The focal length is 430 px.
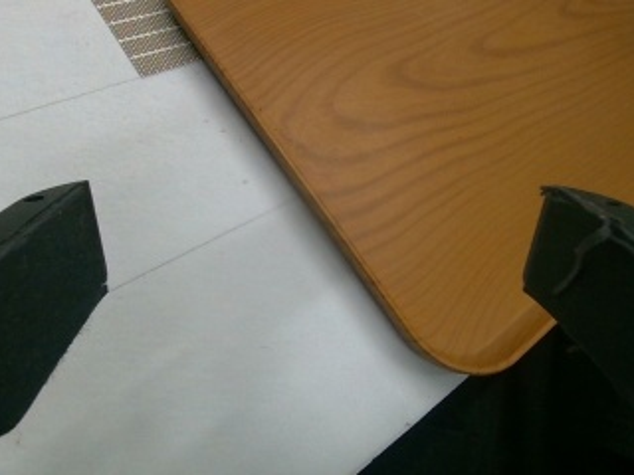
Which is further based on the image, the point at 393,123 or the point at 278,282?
the point at 393,123

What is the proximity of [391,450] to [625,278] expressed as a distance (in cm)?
12.3

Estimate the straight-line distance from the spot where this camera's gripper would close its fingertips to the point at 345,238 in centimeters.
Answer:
8.3

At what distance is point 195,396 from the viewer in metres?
0.152

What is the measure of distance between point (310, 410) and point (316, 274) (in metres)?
0.056

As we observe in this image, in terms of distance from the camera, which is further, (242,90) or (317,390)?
(242,90)

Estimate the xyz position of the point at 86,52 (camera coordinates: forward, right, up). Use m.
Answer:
(0.200, -0.112, 0.090)

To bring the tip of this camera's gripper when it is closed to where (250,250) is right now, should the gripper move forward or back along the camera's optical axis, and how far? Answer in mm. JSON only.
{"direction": "forward", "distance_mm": 75}

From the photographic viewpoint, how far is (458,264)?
208mm

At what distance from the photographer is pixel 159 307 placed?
0.530 feet

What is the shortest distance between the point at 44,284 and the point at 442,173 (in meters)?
0.199

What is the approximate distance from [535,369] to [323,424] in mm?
100

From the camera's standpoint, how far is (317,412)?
0.535ft

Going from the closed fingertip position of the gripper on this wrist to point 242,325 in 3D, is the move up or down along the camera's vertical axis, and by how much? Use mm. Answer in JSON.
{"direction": "down", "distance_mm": 39}

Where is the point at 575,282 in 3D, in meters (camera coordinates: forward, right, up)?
(0.079, 0.045, -0.008)

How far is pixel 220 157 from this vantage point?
19.8 centimetres

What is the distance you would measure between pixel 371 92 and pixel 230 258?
12.5 cm

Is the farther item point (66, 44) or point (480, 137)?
point (480, 137)

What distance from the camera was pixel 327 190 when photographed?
0.667 feet

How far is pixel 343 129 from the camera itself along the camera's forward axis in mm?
221

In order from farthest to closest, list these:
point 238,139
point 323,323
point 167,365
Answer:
point 238,139, point 323,323, point 167,365

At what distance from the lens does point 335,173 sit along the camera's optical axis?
0.209 m

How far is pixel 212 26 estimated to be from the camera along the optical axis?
8.88 inches

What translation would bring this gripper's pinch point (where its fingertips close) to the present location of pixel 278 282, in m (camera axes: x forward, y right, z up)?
(0.073, -0.013, -0.023)

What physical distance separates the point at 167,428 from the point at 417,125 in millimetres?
189

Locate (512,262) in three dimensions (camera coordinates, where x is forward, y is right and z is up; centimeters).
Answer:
(21.7, 9.5, -1.2)

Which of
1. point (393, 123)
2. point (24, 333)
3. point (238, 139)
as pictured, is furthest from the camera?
point (393, 123)
